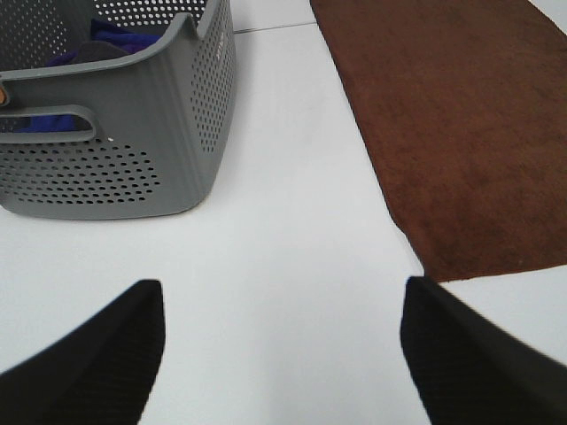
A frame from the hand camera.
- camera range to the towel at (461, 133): 512 mm
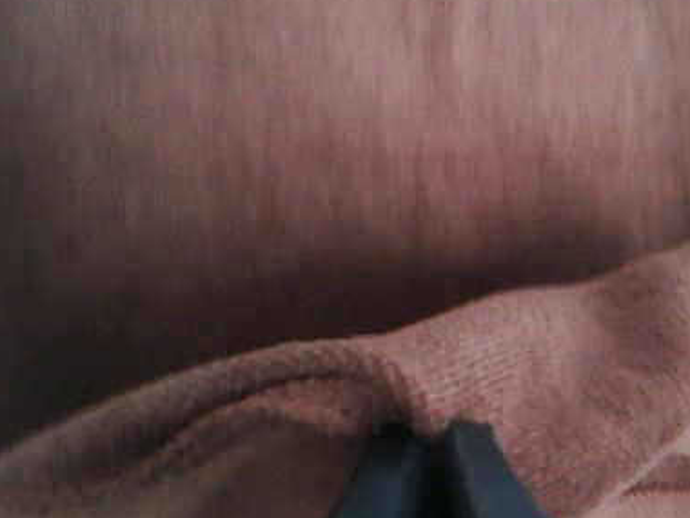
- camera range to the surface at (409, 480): 100 mm
